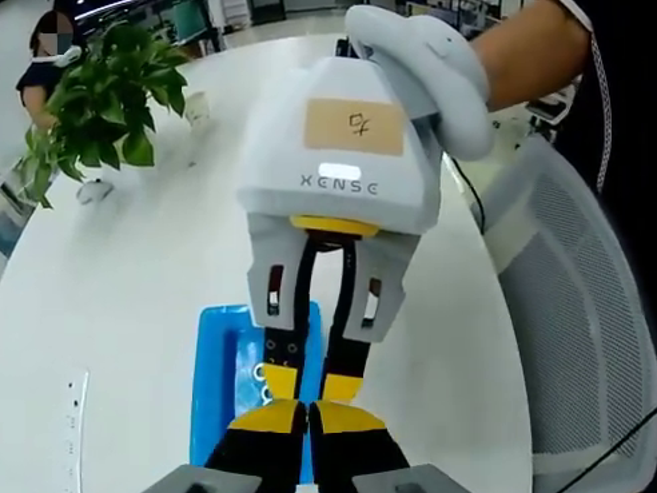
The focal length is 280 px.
Which of these two is further from the camera: pixel (510,189), the tan sticker at (353,127)?
[A] the tan sticker at (353,127)
[B] pixel (510,189)
Answer:
B
Which lies at a shorter distance from the camera: pixel (369,401) or pixel (484,282)?
[A] pixel (369,401)
[B] pixel (484,282)
Answer:
A
quick check: pixel (529,255) or pixel (154,474) closer to cam?
[A] pixel (154,474)
[B] pixel (529,255)
Answer:
A
